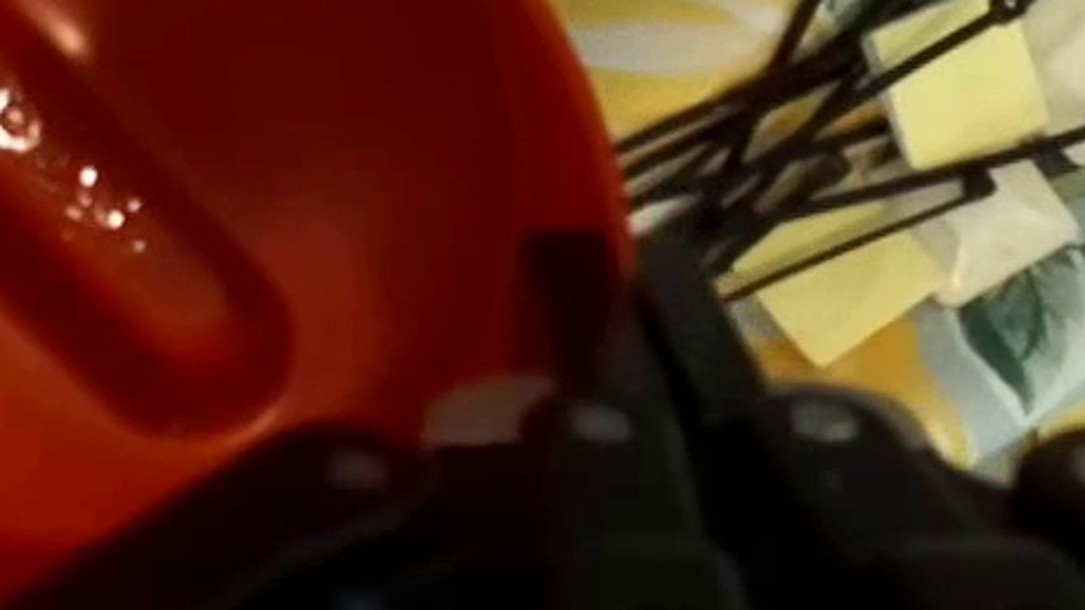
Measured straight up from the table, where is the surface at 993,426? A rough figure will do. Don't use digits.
Twenty-two millimetres.
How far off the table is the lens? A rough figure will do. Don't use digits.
Two hundred forty-seven millimetres.
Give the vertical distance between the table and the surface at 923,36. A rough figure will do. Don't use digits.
Zero millimetres.
